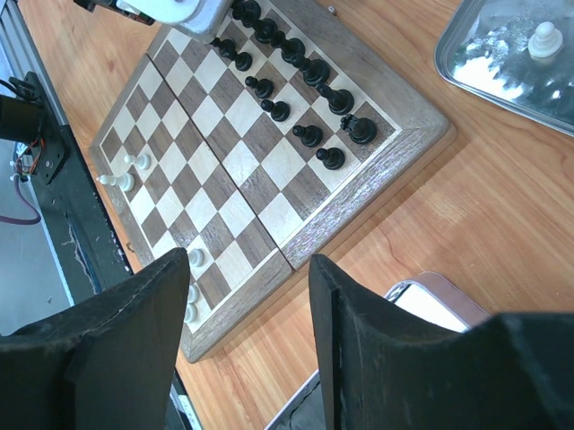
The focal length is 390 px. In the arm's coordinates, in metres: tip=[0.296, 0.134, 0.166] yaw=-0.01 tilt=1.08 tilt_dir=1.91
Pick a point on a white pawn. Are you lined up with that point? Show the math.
White pawn: pixel (546, 38)
Going straight down, the gripper lands at: (373, 255)
Error right in the image ≈ 0.108 m
Error up in the image ≈ 0.117 m
Image right, in the arm's axes = (cos(yaw), sin(yaw)) = (cos(-0.01), sin(-0.01)) = (1.000, -0.010)
Image up, in the arm's axes = (-sin(yaw), cos(yaw)) = (0.010, 1.000)
Move = error right × image right + error up × image up = 0.108 × (1.000, -0.010) + 0.117 × (0.010, 1.000) = (0.109, 0.116) m
Target = tip + move = (0.296, 0.134) + (0.109, 0.116) = (0.405, 0.250) m
Length of the move = √(0.109² + 0.116²) = 0.159 m
Lined up (within 0.02 m)? 0.159 ≥ 0.02, so no
